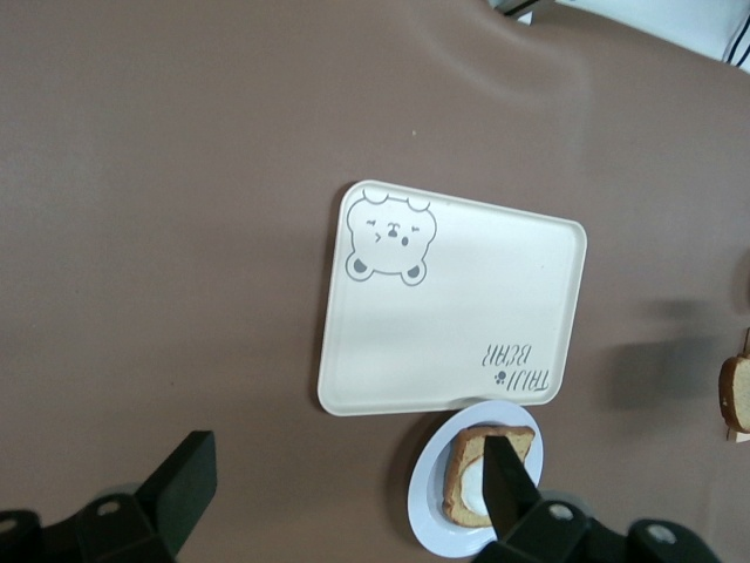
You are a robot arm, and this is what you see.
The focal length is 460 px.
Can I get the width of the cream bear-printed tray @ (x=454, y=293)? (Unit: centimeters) Approximately 26.8 centimeters
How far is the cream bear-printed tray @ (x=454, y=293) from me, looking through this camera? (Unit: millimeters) Approximately 573 millimeters
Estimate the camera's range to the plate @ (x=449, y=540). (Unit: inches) Approximately 23.3 inches
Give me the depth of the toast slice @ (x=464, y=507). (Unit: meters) Approximately 0.581 meters
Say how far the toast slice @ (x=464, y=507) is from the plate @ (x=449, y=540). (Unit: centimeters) Approximately 5.4 centimeters
